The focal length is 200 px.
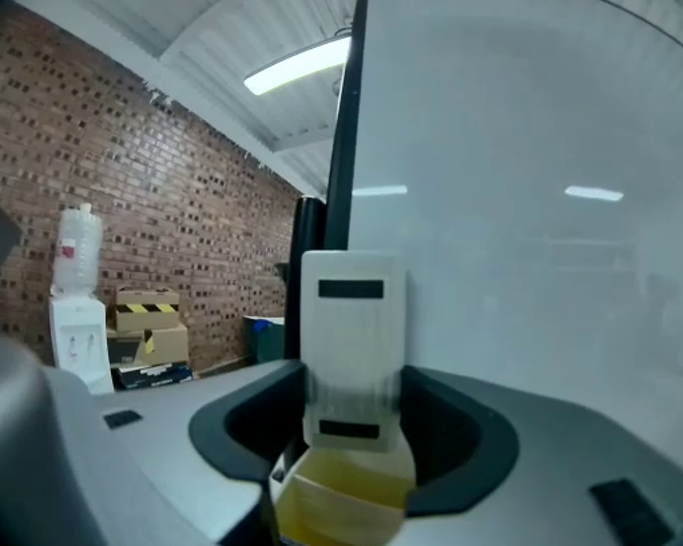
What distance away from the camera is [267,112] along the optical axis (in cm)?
187.3

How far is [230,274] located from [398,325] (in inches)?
87.37

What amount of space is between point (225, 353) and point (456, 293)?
2.360m

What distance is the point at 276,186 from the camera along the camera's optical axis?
251.0 cm

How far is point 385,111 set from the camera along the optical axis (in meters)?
0.124

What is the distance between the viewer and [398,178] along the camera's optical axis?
0.390ft

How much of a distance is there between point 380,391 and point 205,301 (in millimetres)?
2081

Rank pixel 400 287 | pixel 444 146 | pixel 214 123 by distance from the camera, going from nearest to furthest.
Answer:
1. pixel 400 287
2. pixel 444 146
3. pixel 214 123

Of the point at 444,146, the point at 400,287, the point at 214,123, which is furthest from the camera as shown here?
the point at 214,123

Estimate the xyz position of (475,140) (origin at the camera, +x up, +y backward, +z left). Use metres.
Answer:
(0.090, -0.104, -0.091)

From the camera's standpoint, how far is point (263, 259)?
2.418 m

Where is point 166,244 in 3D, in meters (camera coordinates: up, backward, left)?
(0.202, -1.338, 1.408)

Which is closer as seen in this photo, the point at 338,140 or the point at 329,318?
the point at 329,318

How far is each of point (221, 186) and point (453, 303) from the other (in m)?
2.252

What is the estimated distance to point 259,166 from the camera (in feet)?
7.196

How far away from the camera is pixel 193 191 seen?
1.491m

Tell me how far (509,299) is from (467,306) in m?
0.026

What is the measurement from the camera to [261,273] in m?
2.384

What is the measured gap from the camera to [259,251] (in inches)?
92.08

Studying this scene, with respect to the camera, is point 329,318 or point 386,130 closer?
point 329,318

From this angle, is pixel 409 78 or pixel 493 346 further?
pixel 409 78

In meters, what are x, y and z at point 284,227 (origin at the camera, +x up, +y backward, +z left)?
(0.629, -2.730, 0.808)

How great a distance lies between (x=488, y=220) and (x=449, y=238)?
2.7cm
